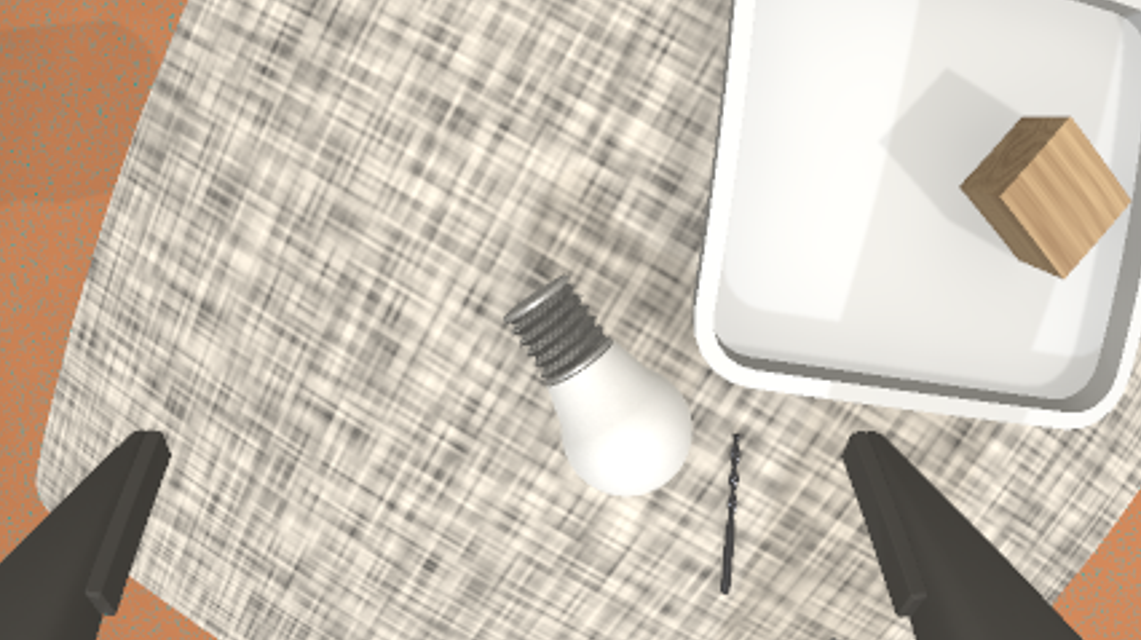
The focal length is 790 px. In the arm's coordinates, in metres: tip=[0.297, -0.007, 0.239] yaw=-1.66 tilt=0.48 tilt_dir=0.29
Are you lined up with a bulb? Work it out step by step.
Bulb: pixel (603, 394)
Spot straight below the gripper: (603, 249)
Error right in the image ≈ 0.004 m
Error up in the image ≈ -0.039 m
Image right, in the arm's axes = (cos(yaw), sin(yaw)) = (cos(-1.66), sin(-1.66)) = (-0.089, -0.996)
Image up, in the arm's axes = (-sin(yaw), cos(yaw)) = (0.996, -0.089)
Move = error right · image right + error up · image up = 0.004 · (-0.089, -0.996) + (-0.039) · (0.996, -0.089) = (-0.039, -0.001) m
Target = tip + move = (0.297, -0.007) + (-0.039, -0.001) = (0.258, -0.008) m
Distance to move = √((-0.039)² + (-0.001)²) = 0.039 m
Lined up (within 0.02 m)? 0.039 ≥ 0.02, so no
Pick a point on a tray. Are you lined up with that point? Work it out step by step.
Tray: pixel (890, 156)
Spot straight below the gripper: (603, 249)
Error right in the image ≈ 0.096 m
Error up in the image ≈ 0.036 m
Image right, in the arm's axes = (cos(yaw), sin(yaw)) = (cos(-1.66), sin(-1.66)) = (-0.089, -0.996)
Image up, in the arm's axes = (-sin(yaw), cos(yaw)) = (0.996, -0.089)
Move = error right · image right + error up · image up = 0.096 · (-0.089, -0.996) + 0.036 · (0.996, -0.089) = (0.027, -0.099) m
Target = tip + move = (0.297, -0.007) + (0.027, -0.099) = (0.324, -0.106) m
Distance to move = √(0.027² + (-0.099)²) = 0.103 m
Lined up (within 0.02 m)? 0.103 ≥ 0.02, so no
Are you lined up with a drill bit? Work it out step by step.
Drill bit: pixel (729, 523)
Spot straight below the gripper: (603, 249)
Error right in the image ≈ 0.051 m
Error up in the image ≈ -0.098 m
Image right, in the arm's axes = (cos(yaw), sin(yaw)) = (cos(-1.66), sin(-1.66)) = (-0.089, -0.996)
Image up, in the arm's axes = (-sin(yaw), cos(yaw)) = (0.996, -0.089)
Move = error right · image right + error up · image up = 0.051 · (-0.089, -0.996) + (-0.098) · (0.996, -0.089) = (-0.102, -0.042) m
Target = tip + move = (0.297, -0.007) + (-0.102, -0.042) = (0.195, -0.049) m
Distance to move = √((-0.102)² + (-0.042)²) = 0.110 m
Lined up (within 0.02 m)? 0.110 ≥ 0.02, so no
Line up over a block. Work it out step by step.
Block: pixel (1045, 194)
Spot straight below the gripper: (603, 249)
Error right in the image ≈ 0.138 m
Error up in the image ≈ 0.029 m
Image right, in the arm's axes = (cos(yaw), sin(yaw)) = (cos(-1.66), sin(-1.66)) = (-0.089, -0.996)
Image up, in the arm's axes = (-sin(yaw), cos(yaw)) = (0.996, -0.089)
Move = error right · image right + error up · image up = 0.138 · (-0.089, -0.996) + 0.029 · (0.996, -0.089) = (0.017, -0.140) m
Target = tip + move = (0.297, -0.007) + (0.017, -0.140) = (0.314, -0.147) m
Distance to move = √(0.017² + (-0.140)²) = 0.141 m
Lined up before the move (within 0.02 m)? 0.141 ≥ 0.02, so no
